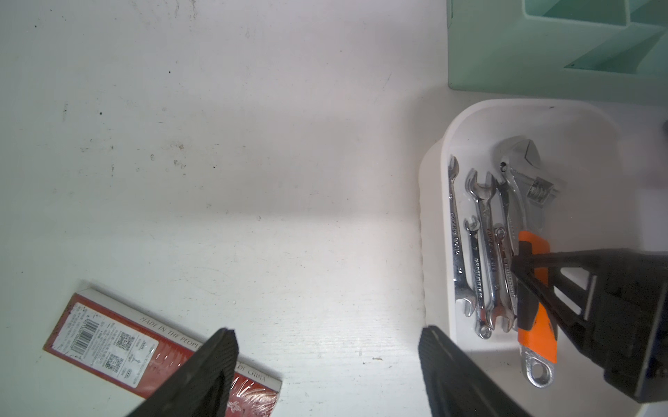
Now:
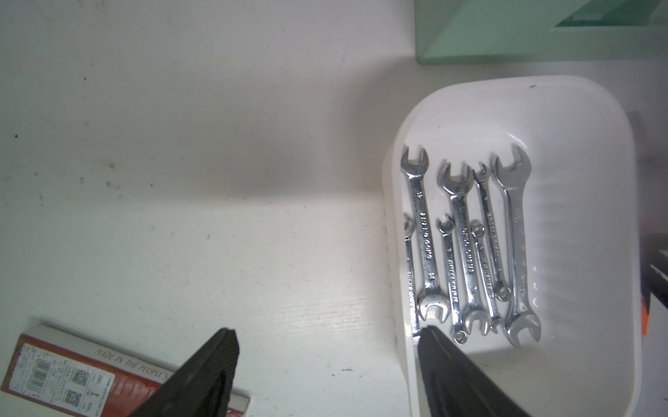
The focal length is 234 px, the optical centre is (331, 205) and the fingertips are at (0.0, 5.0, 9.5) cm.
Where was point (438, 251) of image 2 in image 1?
[465, 248]
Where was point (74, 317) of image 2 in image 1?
[122, 284]
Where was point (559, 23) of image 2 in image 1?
[567, 65]
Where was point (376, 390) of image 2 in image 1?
[404, 382]
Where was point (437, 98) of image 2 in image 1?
[474, 110]
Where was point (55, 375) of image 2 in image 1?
[101, 337]
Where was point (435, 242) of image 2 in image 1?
[463, 240]
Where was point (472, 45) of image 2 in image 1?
[497, 77]
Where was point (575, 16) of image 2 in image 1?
[575, 64]
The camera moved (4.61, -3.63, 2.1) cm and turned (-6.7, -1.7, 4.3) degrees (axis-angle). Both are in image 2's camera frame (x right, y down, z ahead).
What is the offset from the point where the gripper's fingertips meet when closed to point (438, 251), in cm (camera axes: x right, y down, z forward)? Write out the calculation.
Same point in image 1: (465, 248)
Lens distortion: small
Corrected for the turn = (465, 248) rotated by (6.7, 1.7, -4.3) degrees = (475, 210)
Parallax in y = 210 - 251 = -41 px
Pixels from centre = 210 - 205 = 5 px
Depth = (focal length × move down - pixels from centre × move ahead) / parallax = (234 × (-3.63) - 5 × 2.1) / (-41) = (-849.42 - 10.5) / (-41) = -859.92 / (-41) = 21.0 cm
Right of the camera ≈ 9.6 cm
Down from the camera ≈ 3.8 cm
From the fingertips = (right, down, depth) - fingertips = (9.6, 3.8, 21.0) - (0.0, 5.0, 9.5) = (9.6, -1.2, 11.5) cm
Between the fingers? no
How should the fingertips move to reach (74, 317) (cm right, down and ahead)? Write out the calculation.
Same point in image 1: (122, 284)
Lens distortion: small
Corrected for the turn = (122, 284) rotated by (6.7, 1.7, -4.3) degrees = (146, 267)
Parallax in x = 146 - 74 = 72 px
Pixels from centre = 146 - 331 = -185 px
Depth = (focal length × move right - pixels from centre × move ahead) / parallax = (234 × 4.61 - (-185) × 2.1) / 72 = (1078.74 - (-388.5)) / 72 = 1467.24 / 72 = 20.4 cm
Right of the camera ≈ -22.5 cm
Down from the camera ≈ 9.2 cm
From the fingertips = (right, down, depth) - fingertips = (-22.5, 9.2, 20.4) - (0.0, 5.0, 9.5) = (-22.5, 4.2, 10.9) cm
Between the fingers? no
